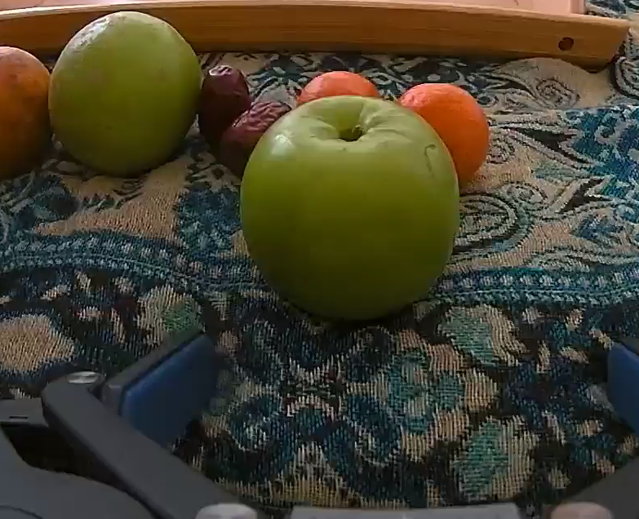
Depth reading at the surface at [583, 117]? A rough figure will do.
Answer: The depth of the surface at [583, 117] is 21 centimeters.
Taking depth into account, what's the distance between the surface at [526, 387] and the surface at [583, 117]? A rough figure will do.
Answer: distance from the surface at [526, 387] to the surface at [583, 117] is roughly 13 centimeters
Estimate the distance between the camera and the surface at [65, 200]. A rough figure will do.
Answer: The surface at [65, 200] sits 20 centimeters from the camera.
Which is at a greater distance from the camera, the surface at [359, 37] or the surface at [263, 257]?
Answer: Comparing how far the surface at [359, 37] and the surface at [263, 257] are from the camera, the farther is the surface at [359, 37].
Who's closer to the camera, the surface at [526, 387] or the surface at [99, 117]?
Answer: The surface at [526, 387] and the surface at [99, 117] differ in depth, and the closer of them is the surface at [526, 387].
